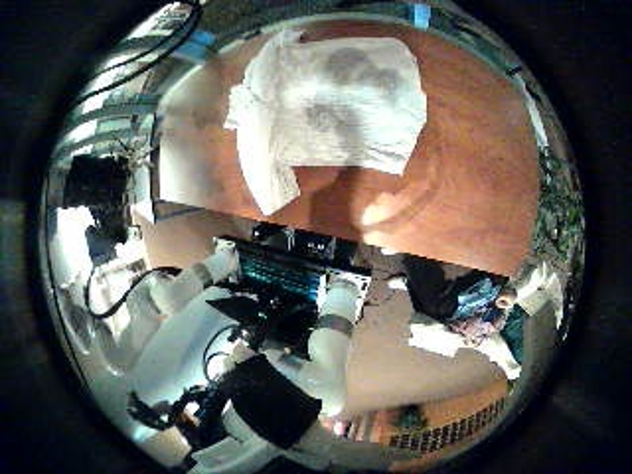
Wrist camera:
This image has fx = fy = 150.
Please tell me whether the spot at (315, 311) or the spot at (415, 141) is farther from the camera. Reply in plain English. Answer: My answer is the spot at (315, 311).
Check whether the distance from the camera to the spot at (318, 273) exceeds 0.3 m. Answer: Yep.
Is the spot at (200, 119) more remote from the camera than the spot at (423, 285)? Answer: Nope.
